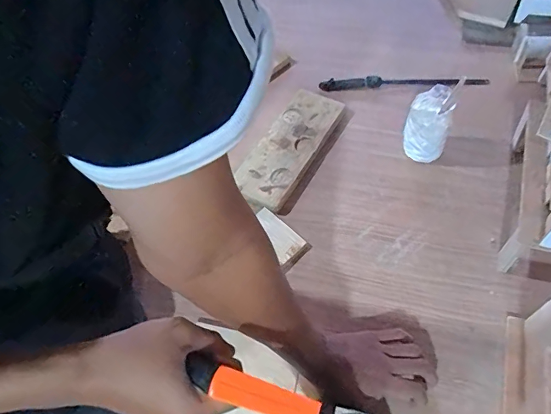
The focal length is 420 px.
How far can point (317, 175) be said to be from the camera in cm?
66.8

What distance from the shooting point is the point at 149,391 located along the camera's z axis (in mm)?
303

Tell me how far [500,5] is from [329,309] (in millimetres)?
701

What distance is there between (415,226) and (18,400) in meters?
0.497

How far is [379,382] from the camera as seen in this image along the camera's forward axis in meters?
0.445

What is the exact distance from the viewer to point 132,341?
31.2 cm

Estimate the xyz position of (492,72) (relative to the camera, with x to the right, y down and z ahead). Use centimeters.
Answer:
(40.0, -24.8, 73.7)

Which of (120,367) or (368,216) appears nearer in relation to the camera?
(120,367)

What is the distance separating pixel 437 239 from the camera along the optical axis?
582 mm

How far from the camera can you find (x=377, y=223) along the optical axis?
23.94 inches

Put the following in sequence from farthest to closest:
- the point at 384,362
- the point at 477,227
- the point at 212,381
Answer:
the point at 477,227, the point at 384,362, the point at 212,381

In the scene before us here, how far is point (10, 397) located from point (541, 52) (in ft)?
2.777

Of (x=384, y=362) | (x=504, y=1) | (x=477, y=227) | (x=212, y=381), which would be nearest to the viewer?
(x=212, y=381)

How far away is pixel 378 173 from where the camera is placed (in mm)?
658

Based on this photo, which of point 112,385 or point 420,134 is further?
point 420,134

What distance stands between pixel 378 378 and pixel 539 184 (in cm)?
32.6

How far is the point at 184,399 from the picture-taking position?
0.304 meters

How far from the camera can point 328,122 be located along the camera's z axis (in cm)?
70.0

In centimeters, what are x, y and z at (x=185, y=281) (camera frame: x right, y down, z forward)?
(-6.1, 5.1, 29.1)

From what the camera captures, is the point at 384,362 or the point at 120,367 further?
the point at 384,362

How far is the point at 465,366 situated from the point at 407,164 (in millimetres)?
314

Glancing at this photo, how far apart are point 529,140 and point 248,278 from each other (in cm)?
47.1

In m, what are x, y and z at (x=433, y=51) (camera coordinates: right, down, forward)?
(0.318, -0.310, 0.812)
